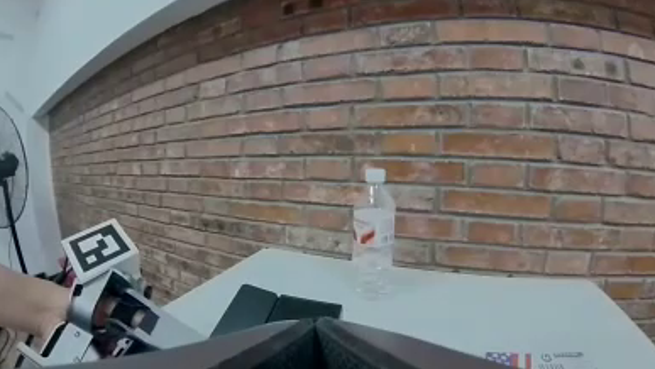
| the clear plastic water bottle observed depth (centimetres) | 39.9 |
